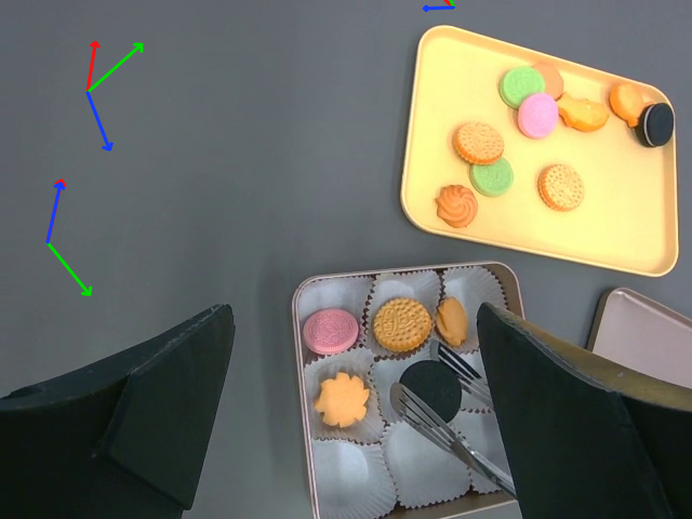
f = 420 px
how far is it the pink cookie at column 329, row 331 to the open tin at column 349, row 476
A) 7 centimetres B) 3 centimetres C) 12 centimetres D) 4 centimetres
C) 12 centimetres
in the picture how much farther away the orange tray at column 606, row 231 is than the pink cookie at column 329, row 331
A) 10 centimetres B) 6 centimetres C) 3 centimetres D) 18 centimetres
A) 10 centimetres
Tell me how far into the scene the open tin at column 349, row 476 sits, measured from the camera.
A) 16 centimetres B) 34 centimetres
B) 34 centimetres
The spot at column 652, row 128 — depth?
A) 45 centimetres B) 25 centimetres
A) 45 centimetres
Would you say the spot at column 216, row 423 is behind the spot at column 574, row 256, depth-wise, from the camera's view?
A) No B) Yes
A) No
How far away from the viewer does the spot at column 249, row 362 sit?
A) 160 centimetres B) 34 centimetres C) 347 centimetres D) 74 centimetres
B) 34 centimetres
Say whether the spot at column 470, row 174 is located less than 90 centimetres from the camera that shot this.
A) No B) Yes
B) Yes
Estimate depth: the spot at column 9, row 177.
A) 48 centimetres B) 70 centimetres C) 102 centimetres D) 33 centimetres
D) 33 centimetres
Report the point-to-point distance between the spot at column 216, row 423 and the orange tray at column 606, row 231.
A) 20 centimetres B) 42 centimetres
B) 42 centimetres
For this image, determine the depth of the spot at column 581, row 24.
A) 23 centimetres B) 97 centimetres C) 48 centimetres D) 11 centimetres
C) 48 centimetres
